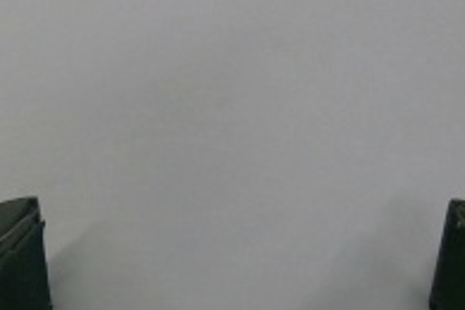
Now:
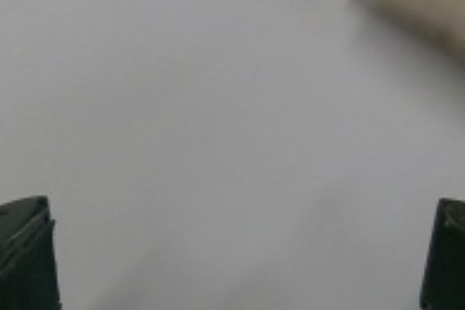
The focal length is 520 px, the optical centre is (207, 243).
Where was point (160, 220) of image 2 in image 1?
[246, 47]
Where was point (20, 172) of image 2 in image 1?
[103, 0]
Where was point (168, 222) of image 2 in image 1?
[253, 50]
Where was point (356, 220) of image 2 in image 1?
[450, 57]
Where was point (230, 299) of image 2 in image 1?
[317, 119]
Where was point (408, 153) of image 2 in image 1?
out of view
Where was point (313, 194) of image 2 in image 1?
[404, 32]
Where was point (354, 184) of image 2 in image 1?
[447, 26]
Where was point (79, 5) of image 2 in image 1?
out of view
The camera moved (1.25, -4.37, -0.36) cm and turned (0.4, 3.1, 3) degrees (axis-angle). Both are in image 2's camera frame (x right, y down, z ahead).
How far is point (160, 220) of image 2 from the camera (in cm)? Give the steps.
Same point in image 1: (246, 47)
Lens distortion: small
With the camera's turn undone = (246, 47) rotated by (-0.4, -3.1, -3) degrees = (208, 51)
Shift in y = 51 − 220 = -169 px
Pixels from centre = 51 − 243 = -192 px
Depth = (focal length × move down − pixels from centre × move ahead) / shift = (520 × (-4.37) − (-192) × (-0.36)) / (-169) = (-2272.4 − 69.12) / (-169) = -2341.52 / (-169) = 13.9 cm
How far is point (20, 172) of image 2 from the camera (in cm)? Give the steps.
Same point in image 1: (103, 0)
Lens distortion: small
With the camera's turn undone = (103, 0) rotated by (-0.4, -3.1, -3) degrees = (61, 8)
Shift in y = 8 − 172 = -164 px
Pixels from centre = 8 − 243 = -235 px
Depth = (focal length × move down − pixels from centre × move ahead) / shift = (520 × (-4.37) − (-235) × (-0.36)) / (-164) = (-2272.4 − 84.6) / (-164) = -2357 / (-164) = 14.4 cm
